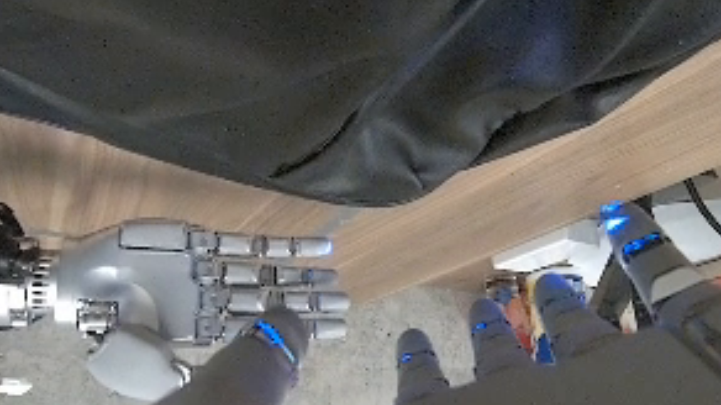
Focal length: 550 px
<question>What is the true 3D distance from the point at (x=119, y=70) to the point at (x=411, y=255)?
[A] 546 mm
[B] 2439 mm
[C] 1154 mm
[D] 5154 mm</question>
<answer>A</answer>
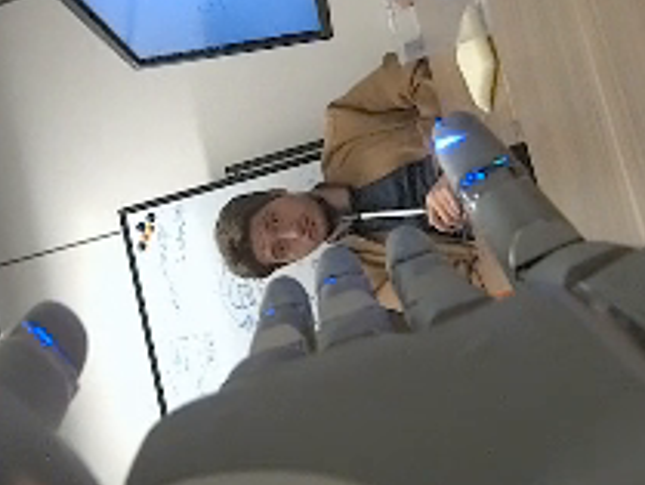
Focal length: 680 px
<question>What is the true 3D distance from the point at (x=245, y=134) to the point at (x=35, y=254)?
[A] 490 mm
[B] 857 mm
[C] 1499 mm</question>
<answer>B</answer>
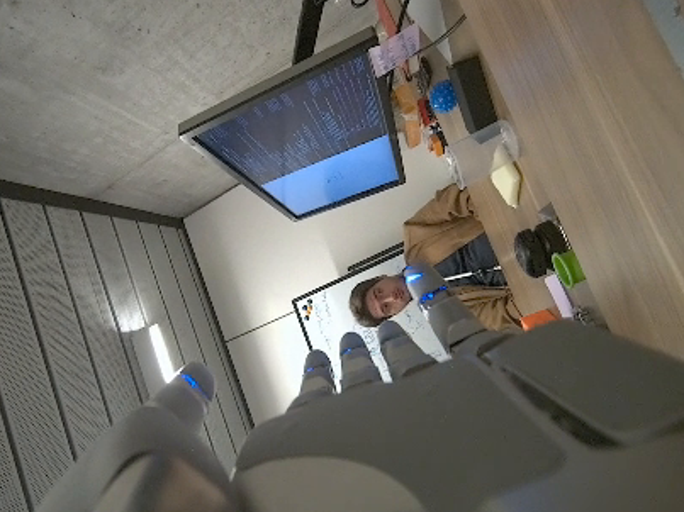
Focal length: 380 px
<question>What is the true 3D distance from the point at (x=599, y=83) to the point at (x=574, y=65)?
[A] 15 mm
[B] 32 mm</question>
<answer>B</answer>
